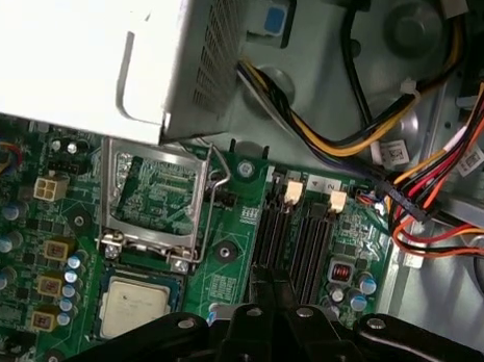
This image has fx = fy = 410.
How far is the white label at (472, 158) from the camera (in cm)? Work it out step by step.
Actual size ≈ 1.3 cm
Edges: (459, 172), (481, 150)
Apparent size = √((481 - 459)² + (172 - 150)²) = 31 px
Depth = focal length × actual size / apparent size = 410 × 1.3 / 31 = 17.2 cm
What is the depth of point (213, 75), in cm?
10.8
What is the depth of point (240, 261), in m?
0.209
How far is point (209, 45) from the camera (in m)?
0.090
